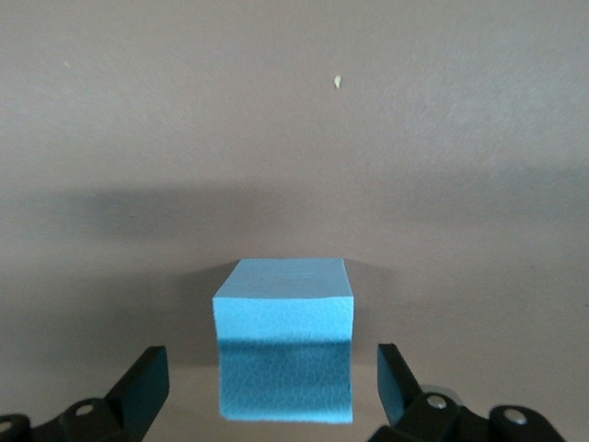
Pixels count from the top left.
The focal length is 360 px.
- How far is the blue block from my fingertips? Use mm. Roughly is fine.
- 34 mm
